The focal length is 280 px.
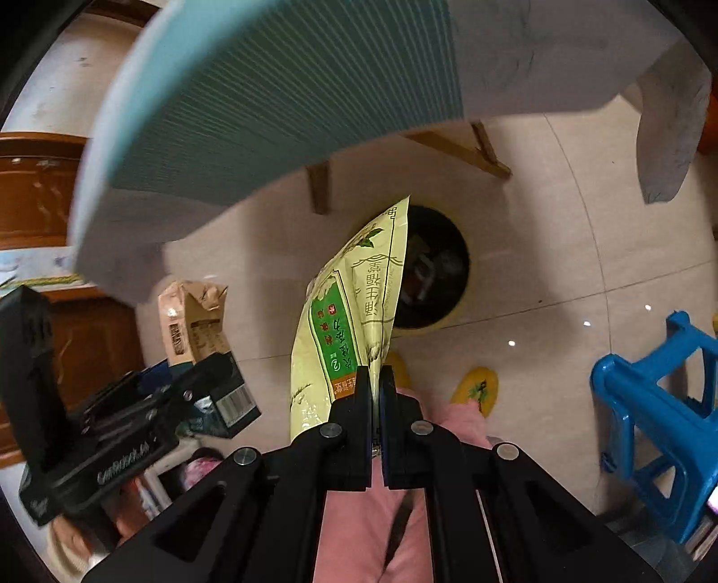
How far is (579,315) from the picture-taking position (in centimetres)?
53.8

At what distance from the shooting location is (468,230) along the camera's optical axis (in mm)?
628

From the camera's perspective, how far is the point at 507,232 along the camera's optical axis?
594 mm

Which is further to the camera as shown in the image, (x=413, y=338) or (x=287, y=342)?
(x=287, y=342)

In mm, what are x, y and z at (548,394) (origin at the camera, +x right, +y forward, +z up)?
(461, 576, -221)

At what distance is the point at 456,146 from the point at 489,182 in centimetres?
22.9

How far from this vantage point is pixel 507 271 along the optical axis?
0.601 m

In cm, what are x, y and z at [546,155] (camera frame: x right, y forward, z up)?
(46.2, 52.7, 39.9)

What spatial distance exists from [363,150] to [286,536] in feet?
2.757

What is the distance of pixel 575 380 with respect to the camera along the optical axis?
545mm

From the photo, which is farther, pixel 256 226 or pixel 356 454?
pixel 256 226

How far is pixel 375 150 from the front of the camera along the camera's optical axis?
69.7 cm

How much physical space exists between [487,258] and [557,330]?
25.3 centimetres

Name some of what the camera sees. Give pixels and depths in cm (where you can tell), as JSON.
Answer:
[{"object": "blue plastic stool", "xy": [655, 404]}, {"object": "yellow-rimmed bin", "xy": [442, 269], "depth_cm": 60.6}, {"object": "yellow-green snack bag", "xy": [355, 314], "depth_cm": 13.1}]

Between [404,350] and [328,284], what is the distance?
0.593 metres

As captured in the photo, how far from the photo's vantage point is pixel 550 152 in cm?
52.1

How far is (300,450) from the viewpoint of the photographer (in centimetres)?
6.9
